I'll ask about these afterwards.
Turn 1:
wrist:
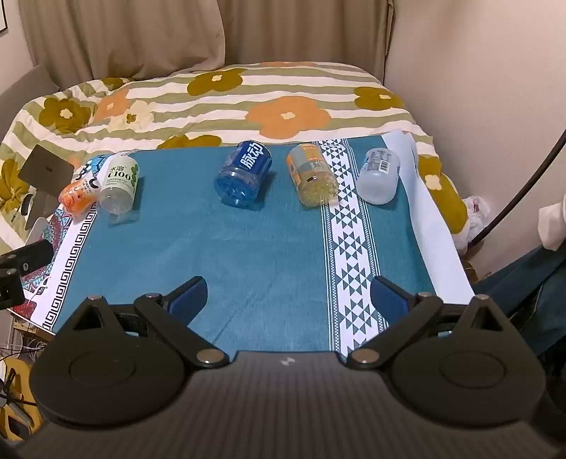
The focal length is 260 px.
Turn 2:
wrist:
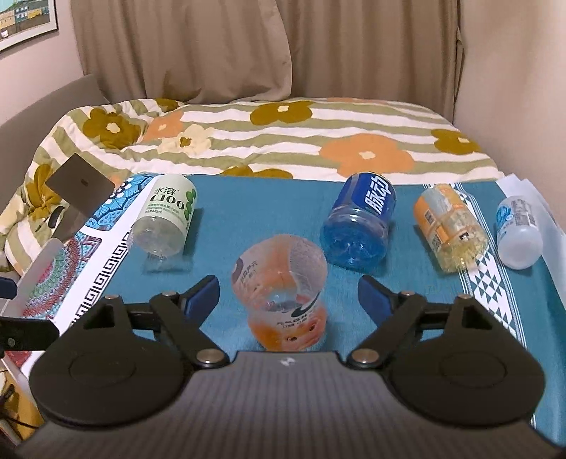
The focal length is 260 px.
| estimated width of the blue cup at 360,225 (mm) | 59 |
